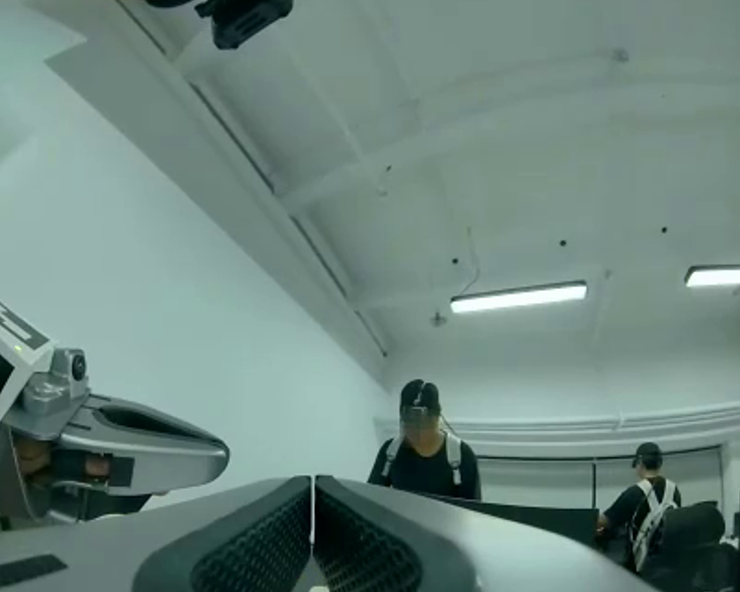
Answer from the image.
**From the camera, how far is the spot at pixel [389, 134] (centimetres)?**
214.3 cm

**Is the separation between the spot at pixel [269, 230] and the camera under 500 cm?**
yes

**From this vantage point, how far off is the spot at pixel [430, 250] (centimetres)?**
295.3 cm

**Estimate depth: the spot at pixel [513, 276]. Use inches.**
116.9 in

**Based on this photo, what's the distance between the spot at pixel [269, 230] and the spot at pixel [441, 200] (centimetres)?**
159.2 cm

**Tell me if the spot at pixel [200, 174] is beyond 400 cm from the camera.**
no

